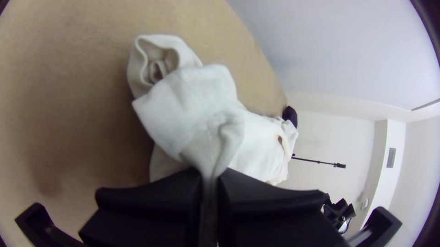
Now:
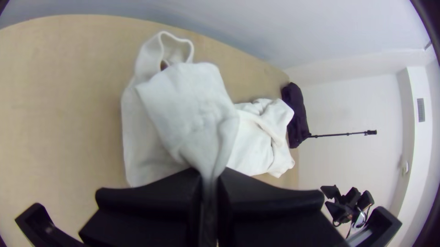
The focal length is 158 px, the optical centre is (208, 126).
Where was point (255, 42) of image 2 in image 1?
[274, 63]
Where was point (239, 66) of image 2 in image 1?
[271, 84]
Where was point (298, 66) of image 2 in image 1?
[294, 92]
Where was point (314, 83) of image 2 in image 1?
[299, 110]
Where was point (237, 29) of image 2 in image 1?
[268, 47]
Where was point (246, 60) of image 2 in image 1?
[274, 80]
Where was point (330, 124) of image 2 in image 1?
[304, 150]
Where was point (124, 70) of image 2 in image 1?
[220, 57]
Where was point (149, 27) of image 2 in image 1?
[237, 23]
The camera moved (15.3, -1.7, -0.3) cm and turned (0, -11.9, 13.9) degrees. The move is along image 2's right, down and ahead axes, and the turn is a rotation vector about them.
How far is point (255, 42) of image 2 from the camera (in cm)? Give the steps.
Same point in image 1: (274, 63)
Lens distortion: too large to triangulate
Estimated depth ≈ 58.8 cm
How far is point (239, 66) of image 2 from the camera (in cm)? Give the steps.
Same point in image 1: (271, 84)
Lens distortion: too large to triangulate
Estimated depth ≈ 38.9 cm
